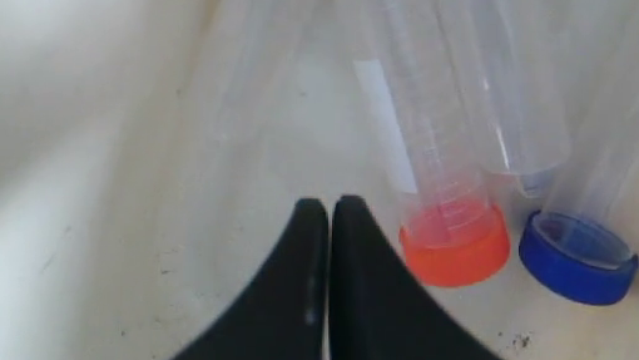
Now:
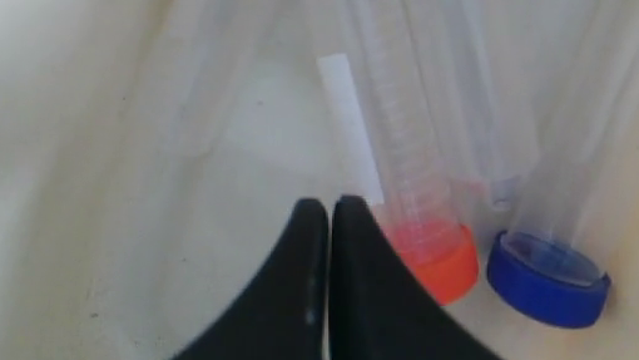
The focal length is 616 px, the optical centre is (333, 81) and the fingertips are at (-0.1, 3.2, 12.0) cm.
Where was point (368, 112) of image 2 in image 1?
[401, 112]
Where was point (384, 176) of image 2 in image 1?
[417, 169]
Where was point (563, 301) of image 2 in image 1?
[589, 282]
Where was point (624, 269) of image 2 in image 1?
out of view
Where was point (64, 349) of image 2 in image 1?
[139, 302]
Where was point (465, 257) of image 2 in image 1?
[496, 240]
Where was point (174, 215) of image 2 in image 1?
[228, 192]
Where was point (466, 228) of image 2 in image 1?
[498, 212]
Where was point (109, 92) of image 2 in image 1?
[165, 88]
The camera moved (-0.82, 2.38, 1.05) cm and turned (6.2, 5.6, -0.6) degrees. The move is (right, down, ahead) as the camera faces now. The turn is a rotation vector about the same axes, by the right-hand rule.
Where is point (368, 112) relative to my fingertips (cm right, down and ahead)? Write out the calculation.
In image 1: (401, 112)
Lens distortion: small
Corrected for the turn = (401, 112) rotated by (-6.2, -5.6, 0.6) degrees = (340, 180)
Disparity in y = 180 - 112 = 68 px
Pixels from centre = 180 - 81 = 99 px
Depth = (focal length * move down - pixels from centre * move ahead) / disparity = (616 * 2.38 - 99 * 1.05) / 68 = (1466.08 - 103.95) / 68 = 1362.13 / 68 = 20.0 cm
Right of the camera = (x - centre x) * depth / focal length = (368 - 333) * 20.0 / 616 = 1.1 cm
Down from the camera = (y - centre y) * depth / focal length = (112 - 81) * 20.0 / 616 = 1.0 cm
Offset = (right, down, depth) - fingertips = (1.1, 1.0, 20.0) - (-0.1, 3.2, 12.0) = (1.2, -2.2, 8.0) cm
If I closed now, would that point be between the fingertips? no
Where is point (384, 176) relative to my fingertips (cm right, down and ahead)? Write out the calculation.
In image 1: (417, 169)
Lens distortion: small
Corrected for the turn = (417, 169) rotated by (-6.2, -5.6, 0.6) degrees = (356, 238)
Disparity in y = 238 - 176 = 62 px
Pixels from centre = 238 - 81 = 157 px
Depth = (focal length * move down - pixels from centre * move ahead) / disparity = (616 * 2.38 - 157 * 1.05) / 62 = (1466.08 - 164.85) / 62 = 1301.23 / 62 = 21.0 cm
Right of the camera = (x - centre x) * depth / focal length = (384 - 333) * 21.0 / 616 = 1.7 cm
Down from the camera = (y - centre y) * depth / focal length = (176 - 81) * 21.0 / 616 = 3.2 cm
Offset = (right, down, depth) - fingertips = (1.7, 3.2, 21.0) - (-0.1, 3.2, 12.0) = (1.8, 0.0, 9.0) cm
If I closed now, would that point be between the fingertips? no
